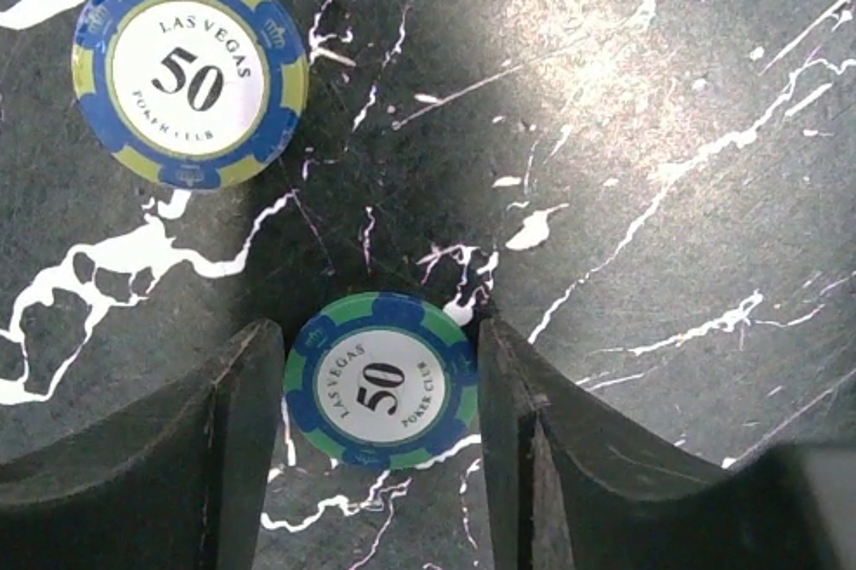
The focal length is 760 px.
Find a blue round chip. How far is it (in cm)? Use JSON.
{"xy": [186, 40], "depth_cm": 12.7}
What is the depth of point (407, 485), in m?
0.16
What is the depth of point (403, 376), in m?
0.15
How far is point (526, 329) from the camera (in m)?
0.15
